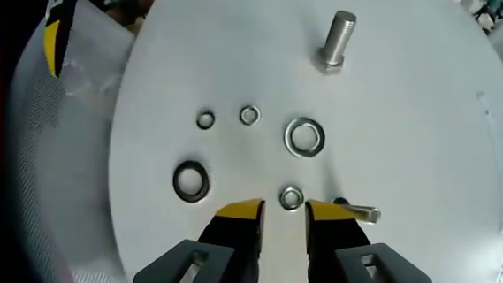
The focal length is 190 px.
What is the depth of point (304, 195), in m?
0.139
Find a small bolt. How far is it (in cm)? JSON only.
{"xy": [360, 212], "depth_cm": 8.9}
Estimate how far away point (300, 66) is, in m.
0.186
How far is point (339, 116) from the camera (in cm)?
16.6
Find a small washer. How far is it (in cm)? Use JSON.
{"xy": [292, 197], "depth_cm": 13.8}
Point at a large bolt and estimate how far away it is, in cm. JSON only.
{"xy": [334, 41], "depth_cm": 15.0}
